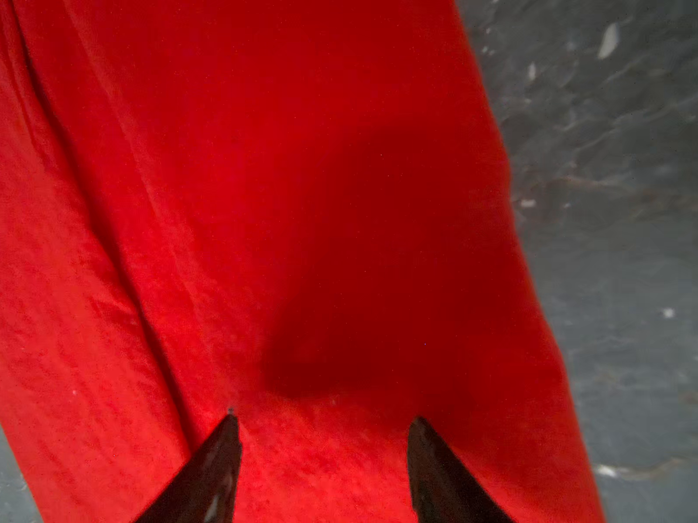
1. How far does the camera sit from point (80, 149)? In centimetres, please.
Maybe 10.7 cm.
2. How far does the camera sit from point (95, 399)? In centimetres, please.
Maybe 12.8 cm.
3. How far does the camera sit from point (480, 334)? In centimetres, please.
Maybe 9.8 cm.
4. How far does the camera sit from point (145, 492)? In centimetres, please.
Maybe 13.5 cm.
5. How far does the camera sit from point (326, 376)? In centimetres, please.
Maybe 10.7 cm.
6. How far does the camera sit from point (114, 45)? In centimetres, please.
Maybe 9.7 cm.
